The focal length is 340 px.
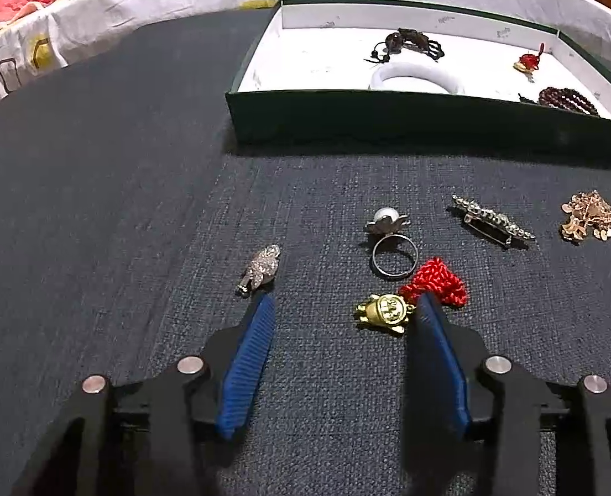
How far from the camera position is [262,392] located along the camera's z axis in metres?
0.11

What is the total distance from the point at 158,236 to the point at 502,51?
1.183ft

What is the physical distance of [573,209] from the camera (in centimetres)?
14.6

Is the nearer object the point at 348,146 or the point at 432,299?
the point at 432,299

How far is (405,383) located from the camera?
11.1 centimetres

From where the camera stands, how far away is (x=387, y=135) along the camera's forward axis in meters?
0.18

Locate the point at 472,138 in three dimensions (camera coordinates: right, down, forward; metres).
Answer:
(0.095, -0.062, 0.172)

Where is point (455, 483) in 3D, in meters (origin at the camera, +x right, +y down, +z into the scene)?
(0.047, 0.082, 0.087)

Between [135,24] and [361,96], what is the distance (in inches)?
23.00

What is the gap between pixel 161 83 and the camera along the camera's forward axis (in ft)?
0.82

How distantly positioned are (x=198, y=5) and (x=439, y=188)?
1.802 feet

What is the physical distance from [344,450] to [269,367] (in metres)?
0.04

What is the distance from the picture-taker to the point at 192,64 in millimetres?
268

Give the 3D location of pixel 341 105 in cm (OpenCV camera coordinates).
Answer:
(1.8, -7.3, 16.3)

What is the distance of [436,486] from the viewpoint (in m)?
0.09

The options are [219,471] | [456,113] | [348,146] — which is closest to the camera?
[219,471]

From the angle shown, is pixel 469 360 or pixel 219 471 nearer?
pixel 469 360

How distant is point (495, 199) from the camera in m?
0.16

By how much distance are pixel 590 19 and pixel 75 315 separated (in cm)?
78.9

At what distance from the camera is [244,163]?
181 millimetres

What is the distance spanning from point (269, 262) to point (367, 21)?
0.29 metres

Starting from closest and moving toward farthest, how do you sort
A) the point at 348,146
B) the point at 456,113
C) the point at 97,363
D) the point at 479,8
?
the point at 97,363, the point at 456,113, the point at 348,146, the point at 479,8
